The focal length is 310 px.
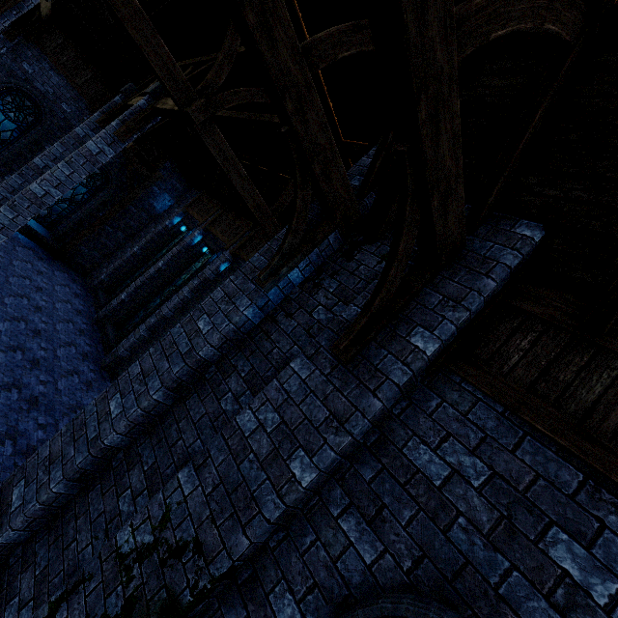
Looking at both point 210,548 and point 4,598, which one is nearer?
point 210,548

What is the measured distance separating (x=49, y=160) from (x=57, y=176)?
13.1 feet

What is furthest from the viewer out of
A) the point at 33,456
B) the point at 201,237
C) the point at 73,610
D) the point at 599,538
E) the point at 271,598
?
the point at 201,237

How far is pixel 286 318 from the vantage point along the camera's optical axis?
13.0 ft

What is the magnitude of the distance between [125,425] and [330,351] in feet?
8.83

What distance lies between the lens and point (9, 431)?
5984 mm

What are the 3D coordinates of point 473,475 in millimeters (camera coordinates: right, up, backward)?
(1210, -1224, -2271)

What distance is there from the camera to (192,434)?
11.6ft

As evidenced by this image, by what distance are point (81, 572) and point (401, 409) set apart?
3.26m

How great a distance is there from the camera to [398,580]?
2.12 metres

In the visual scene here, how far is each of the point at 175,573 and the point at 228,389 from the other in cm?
168

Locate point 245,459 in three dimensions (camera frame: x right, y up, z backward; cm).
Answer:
(-57, -135, -278)

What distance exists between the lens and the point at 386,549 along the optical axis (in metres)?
2.24

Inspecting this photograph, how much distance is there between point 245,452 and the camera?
2812 mm

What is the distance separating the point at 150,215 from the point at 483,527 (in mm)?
17818

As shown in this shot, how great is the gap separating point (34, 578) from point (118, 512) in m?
1.12

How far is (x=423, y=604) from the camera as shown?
6.05 ft

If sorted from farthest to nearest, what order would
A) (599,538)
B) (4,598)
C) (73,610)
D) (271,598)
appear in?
(4,598), (73,610), (271,598), (599,538)

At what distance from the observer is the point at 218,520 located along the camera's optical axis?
2562mm

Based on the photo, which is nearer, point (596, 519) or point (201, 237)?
point (596, 519)

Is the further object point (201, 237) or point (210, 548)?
point (201, 237)

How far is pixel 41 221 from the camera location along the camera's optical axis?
13.9m

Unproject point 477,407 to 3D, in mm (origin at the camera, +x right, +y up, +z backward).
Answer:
(1369, -796, -2510)
